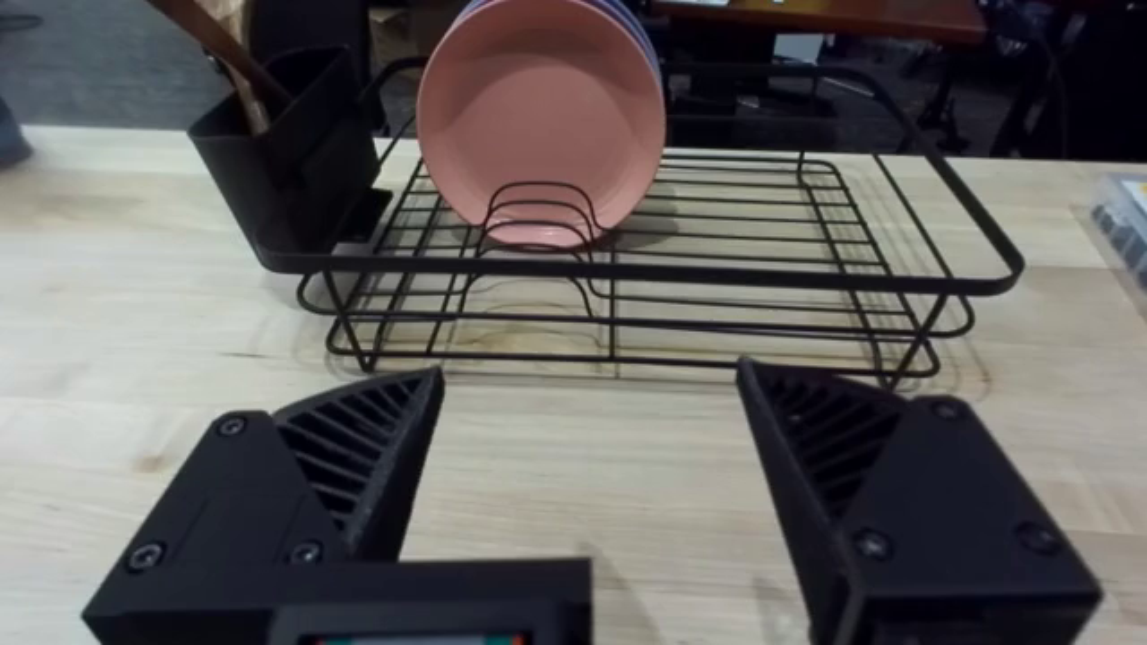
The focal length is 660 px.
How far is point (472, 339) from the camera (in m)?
0.43
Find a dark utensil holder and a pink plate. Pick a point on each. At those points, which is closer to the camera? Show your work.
Dark utensil holder: pixel (296, 171), depth ≈ 39.7 cm
Pink plate: pixel (540, 95), depth ≈ 47.4 cm
Comparison: 39.7 < 47.4
Closer to the camera: dark utensil holder
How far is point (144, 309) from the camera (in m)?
0.45
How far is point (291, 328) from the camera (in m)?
0.44
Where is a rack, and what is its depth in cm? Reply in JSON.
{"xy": [830, 278], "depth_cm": 32.2}
